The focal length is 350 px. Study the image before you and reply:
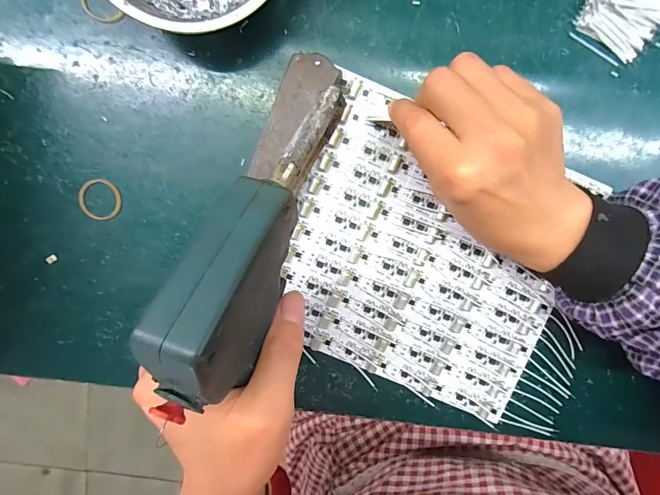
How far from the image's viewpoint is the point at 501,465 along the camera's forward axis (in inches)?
10.01

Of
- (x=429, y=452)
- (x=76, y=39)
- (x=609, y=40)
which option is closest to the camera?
(x=609, y=40)

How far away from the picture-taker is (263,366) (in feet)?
0.564

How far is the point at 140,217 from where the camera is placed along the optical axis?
0.866 feet

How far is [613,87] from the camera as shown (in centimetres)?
23.1

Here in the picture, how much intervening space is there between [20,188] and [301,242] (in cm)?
20.5

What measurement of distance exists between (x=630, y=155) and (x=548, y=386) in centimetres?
18.2

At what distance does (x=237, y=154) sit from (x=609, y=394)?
13.26 inches

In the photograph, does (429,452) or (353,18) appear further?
(429,452)

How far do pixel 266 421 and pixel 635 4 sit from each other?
335 mm

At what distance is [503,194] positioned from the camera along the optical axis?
17.1cm

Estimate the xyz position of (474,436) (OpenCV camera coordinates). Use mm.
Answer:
(138, 178, 329)

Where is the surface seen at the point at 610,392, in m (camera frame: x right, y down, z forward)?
(0.219, 0.113, 0.265)

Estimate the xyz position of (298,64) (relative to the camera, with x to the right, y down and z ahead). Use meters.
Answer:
(-0.020, -0.121, 0.226)

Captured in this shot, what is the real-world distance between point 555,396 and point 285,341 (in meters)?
0.226

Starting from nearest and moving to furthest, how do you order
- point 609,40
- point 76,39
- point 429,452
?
point 609,40, point 76,39, point 429,452

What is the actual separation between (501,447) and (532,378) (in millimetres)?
114

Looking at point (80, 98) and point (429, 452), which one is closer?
point (80, 98)

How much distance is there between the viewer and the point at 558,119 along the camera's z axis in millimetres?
168

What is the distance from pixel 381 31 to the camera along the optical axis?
0.234m

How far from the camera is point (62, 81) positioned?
0.250m

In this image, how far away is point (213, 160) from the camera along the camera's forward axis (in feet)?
0.822
